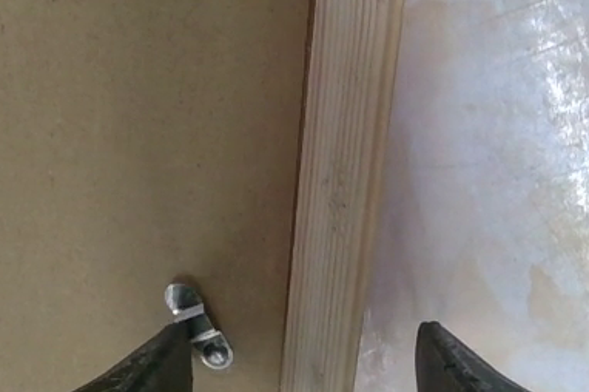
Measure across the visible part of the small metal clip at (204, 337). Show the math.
Real size ≈ 2.5 cm
Edges: (172, 282), (222, 369)
Size in the image = √((222 − 172)² + (369 − 282)²) = 100 px
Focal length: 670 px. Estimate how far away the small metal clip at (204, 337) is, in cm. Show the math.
Distance from the camera = focal length × real size / size in the image = 670 × 2.5 / 100 = 16.8 cm
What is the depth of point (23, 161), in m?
0.147
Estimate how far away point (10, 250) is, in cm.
15.5
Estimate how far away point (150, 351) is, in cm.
12.1
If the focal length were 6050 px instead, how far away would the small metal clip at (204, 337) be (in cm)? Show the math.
Distance from the camera = focal length × real size / size in the image = 6050 × 2.5 / 100 = 151.2 cm
